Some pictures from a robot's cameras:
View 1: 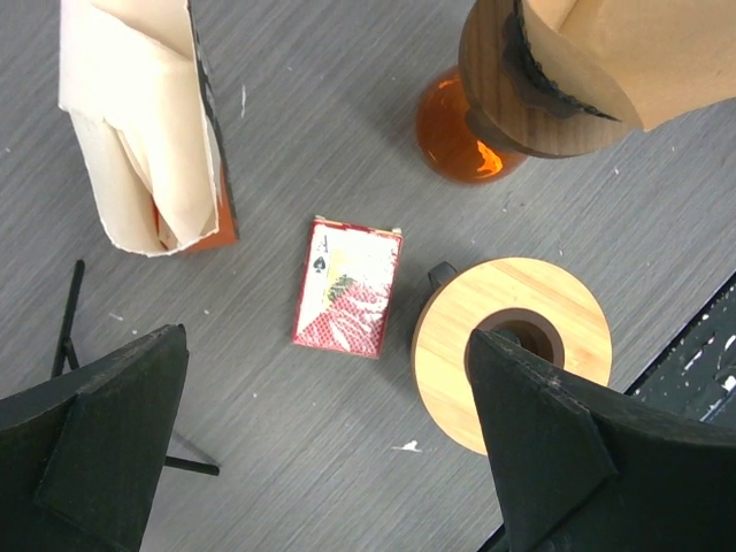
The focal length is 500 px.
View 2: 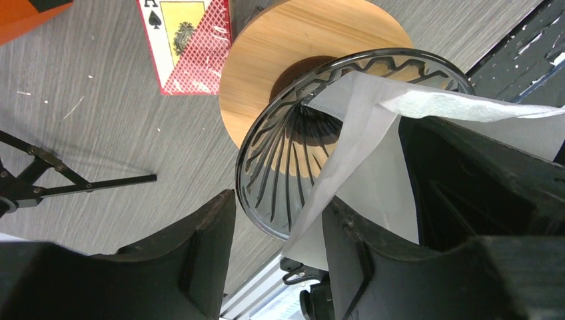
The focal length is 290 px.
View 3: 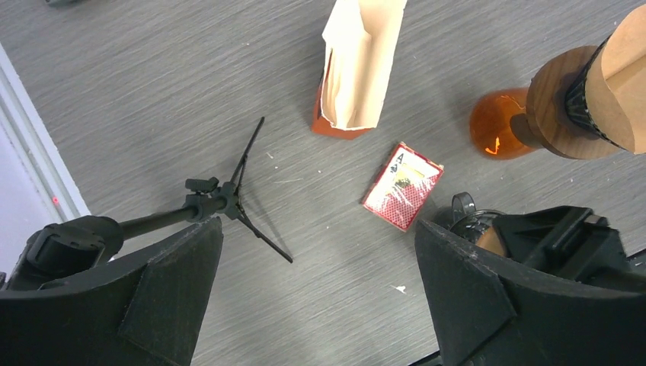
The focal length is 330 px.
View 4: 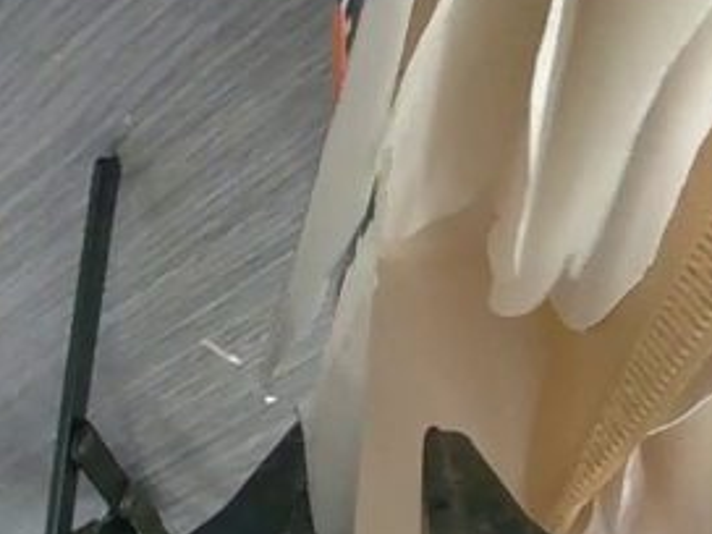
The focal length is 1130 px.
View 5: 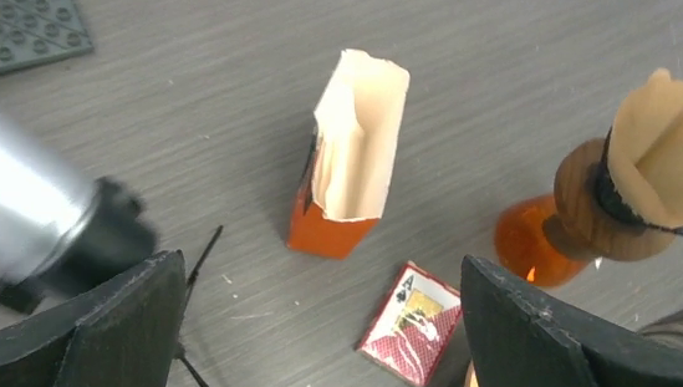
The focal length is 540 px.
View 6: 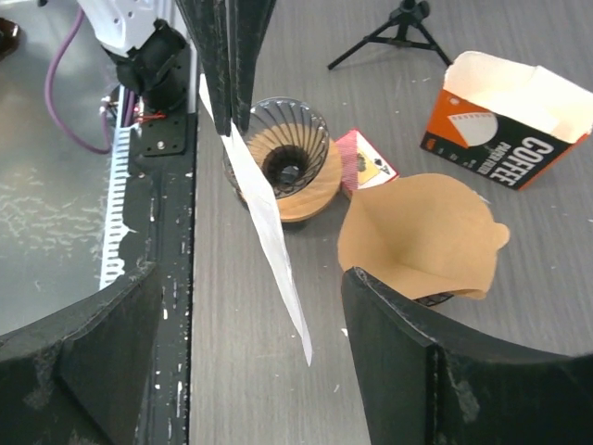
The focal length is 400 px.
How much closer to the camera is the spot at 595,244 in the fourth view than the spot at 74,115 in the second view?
13.2 cm

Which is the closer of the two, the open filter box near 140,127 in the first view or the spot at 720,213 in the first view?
The open filter box near 140,127 in the first view

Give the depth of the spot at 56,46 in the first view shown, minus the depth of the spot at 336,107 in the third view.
5.2 cm

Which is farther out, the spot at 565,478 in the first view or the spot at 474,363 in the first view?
The spot at 474,363 in the first view

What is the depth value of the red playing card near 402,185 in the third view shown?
41.1 cm

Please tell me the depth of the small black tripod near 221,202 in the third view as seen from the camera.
35.0 cm

